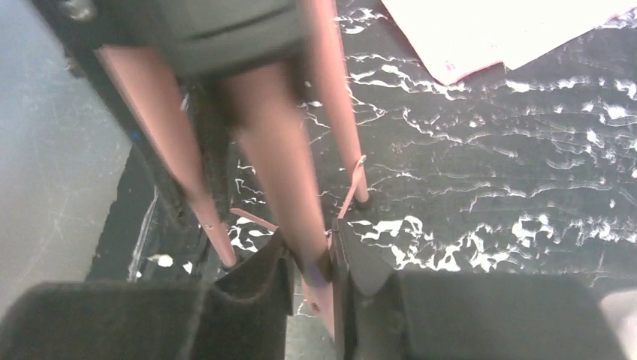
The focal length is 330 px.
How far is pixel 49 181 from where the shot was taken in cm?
41.3

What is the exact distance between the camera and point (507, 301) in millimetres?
33

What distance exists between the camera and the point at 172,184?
0.436 feet

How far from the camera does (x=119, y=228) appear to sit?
377mm

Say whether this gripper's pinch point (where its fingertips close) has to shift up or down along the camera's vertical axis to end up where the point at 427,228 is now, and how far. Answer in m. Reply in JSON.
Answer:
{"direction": "down", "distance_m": 0.029}

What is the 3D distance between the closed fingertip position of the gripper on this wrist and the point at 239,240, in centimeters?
23.2

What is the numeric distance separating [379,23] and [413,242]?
324mm

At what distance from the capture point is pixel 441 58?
43.0 cm

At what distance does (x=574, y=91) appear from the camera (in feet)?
1.307

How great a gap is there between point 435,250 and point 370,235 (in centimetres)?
6.8

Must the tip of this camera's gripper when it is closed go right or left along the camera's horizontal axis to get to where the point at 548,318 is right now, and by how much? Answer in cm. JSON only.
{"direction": "right", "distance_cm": 2.4}

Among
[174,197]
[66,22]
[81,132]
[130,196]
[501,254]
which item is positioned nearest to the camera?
[66,22]

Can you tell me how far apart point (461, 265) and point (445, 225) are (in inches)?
1.70

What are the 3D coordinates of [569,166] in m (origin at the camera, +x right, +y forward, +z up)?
(0.280, 0.360, 0.018)

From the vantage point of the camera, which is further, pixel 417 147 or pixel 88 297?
pixel 417 147

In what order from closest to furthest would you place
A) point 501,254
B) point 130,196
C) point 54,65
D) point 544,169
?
1. point 501,254
2. point 544,169
3. point 130,196
4. point 54,65

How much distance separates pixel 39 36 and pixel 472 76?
2.226 ft

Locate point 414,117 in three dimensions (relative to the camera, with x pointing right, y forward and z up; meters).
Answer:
(0.118, 0.404, 0.082)

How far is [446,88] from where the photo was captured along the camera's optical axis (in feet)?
1.368

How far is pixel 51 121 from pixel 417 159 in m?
0.501

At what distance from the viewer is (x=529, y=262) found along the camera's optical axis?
1.062 feet

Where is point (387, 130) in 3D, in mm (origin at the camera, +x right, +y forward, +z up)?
(84, 399, 64)

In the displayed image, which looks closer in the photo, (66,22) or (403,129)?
(66,22)

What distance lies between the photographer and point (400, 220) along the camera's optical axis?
1.157 ft

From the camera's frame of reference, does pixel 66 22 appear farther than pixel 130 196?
No

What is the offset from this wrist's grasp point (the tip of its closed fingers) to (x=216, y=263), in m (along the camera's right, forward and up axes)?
(-0.110, 0.208, -0.069)

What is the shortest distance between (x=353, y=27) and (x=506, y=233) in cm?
34.6
